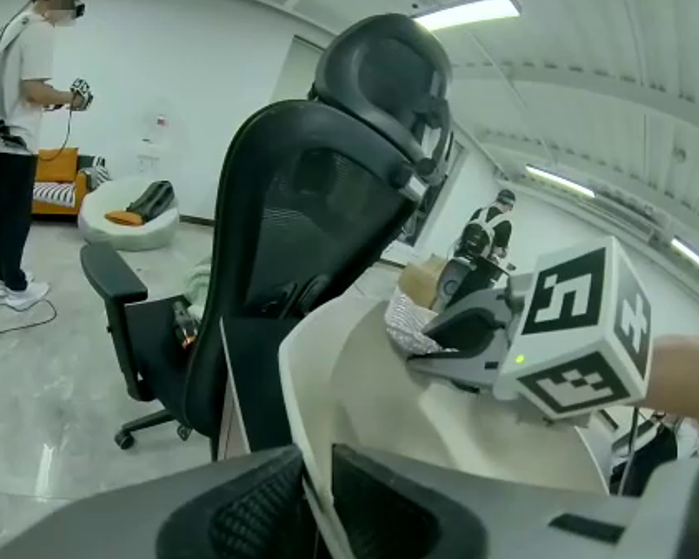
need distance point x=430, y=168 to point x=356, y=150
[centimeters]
My estimate is 13.7 cm.

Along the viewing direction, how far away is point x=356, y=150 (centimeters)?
The camera is 26.3 cm from point x=356, y=150.

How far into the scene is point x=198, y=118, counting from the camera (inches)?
Depth: 89.6 in.

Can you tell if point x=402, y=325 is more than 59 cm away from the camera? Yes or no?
no

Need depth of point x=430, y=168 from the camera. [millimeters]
Around 347 mm.

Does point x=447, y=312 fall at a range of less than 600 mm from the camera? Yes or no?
yes

